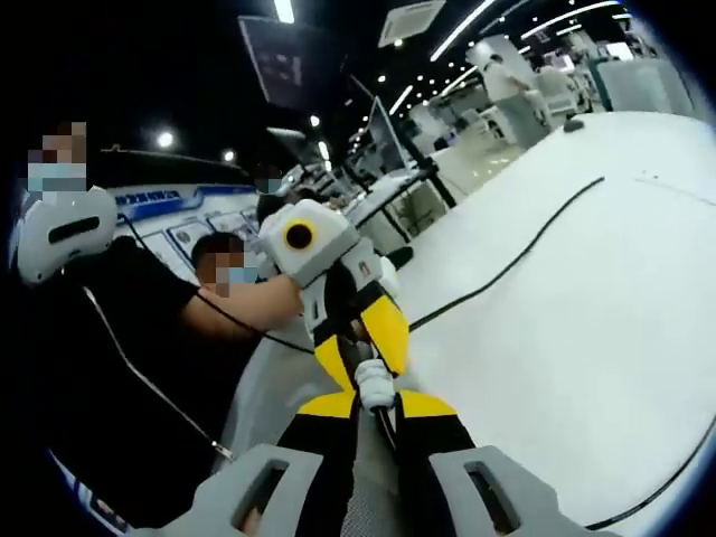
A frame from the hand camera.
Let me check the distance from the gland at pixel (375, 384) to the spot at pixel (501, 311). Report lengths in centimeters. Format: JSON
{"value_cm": 22.4}
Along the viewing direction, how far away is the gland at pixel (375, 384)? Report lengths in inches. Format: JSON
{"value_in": 4.4}
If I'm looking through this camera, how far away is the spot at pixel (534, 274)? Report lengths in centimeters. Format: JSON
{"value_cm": 26.3}
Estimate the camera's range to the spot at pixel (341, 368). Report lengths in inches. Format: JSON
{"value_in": 5.3}
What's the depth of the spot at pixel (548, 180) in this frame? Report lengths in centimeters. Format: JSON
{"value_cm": 38.6}
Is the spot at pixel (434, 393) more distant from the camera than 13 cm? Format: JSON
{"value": true}
